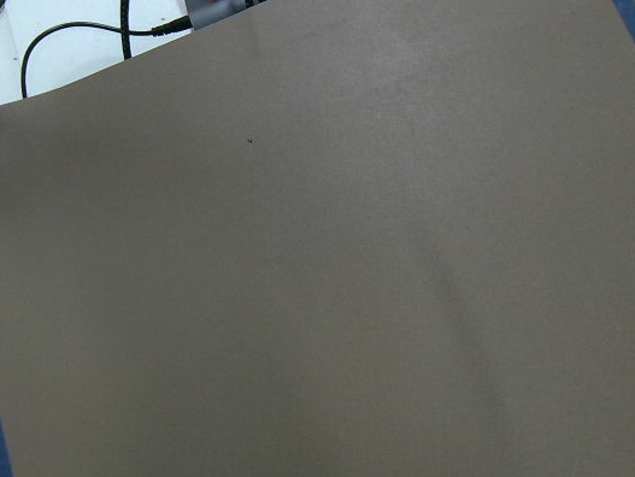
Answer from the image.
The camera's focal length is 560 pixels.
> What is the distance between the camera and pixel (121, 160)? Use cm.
32.0
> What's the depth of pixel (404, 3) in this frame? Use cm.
31.9
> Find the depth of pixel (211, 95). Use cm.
32.1
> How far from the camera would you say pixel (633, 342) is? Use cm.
27.7
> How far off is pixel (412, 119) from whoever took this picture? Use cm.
30.7
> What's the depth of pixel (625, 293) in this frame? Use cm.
28.2
